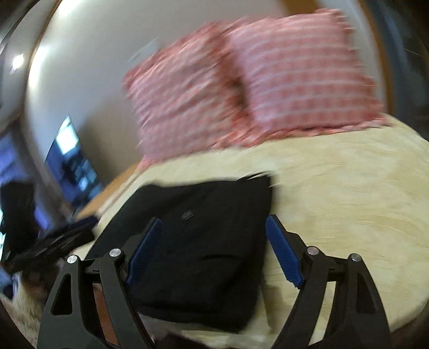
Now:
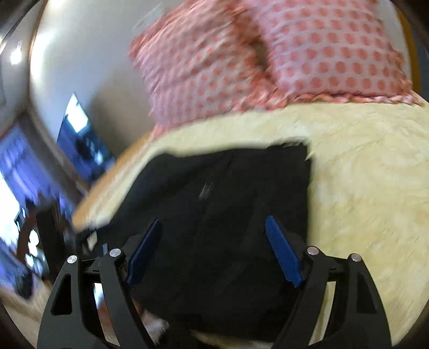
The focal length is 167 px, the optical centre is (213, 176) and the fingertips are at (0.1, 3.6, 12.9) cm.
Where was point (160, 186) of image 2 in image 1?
[145, 212]
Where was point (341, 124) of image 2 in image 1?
[308, 155]
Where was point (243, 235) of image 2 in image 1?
[222, 248]
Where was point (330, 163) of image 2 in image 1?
[293, 189]
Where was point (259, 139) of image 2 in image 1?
[234, 173]
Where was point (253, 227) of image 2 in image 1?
[231, 242]
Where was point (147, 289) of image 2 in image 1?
[141, 292]
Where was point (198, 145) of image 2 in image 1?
[181, 178]
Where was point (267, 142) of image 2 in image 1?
[241, 175]
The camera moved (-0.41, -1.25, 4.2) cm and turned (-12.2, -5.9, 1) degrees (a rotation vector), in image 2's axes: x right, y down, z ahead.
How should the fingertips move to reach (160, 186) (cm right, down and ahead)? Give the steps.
In image 1: (145, 212)
Lens distortion: too large to triangulate
Depth by eye ≈ 25.8 cm
Right of the camera ≈ -8.6 cm
Down from the camera ≈ 1.7 cm
Offset = (right, down, depth) - fingertips = (-8.6, 1.7, 25.8) - (0.1, 3.6, 12.9) = (-8.7, -1.9, 12.9) cm
Would the fingertips close on that exact spot? no
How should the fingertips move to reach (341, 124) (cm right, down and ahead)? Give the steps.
In image 1: (308, 155)
Lens distortion: too large to triangulate
Depth by eye ≈ 20.8 cm
Right of the camera ≈ 21.6 cm
Down from the camera ≈ -8.8 cm
Offset = (right, down, depth) - fingertips = (21.6, -8.8, 20.8) - (0.1, 3.6, 12.9) = (21.5, -12.4, 7.9) cm
Would the fingertips close on that exact spot? no
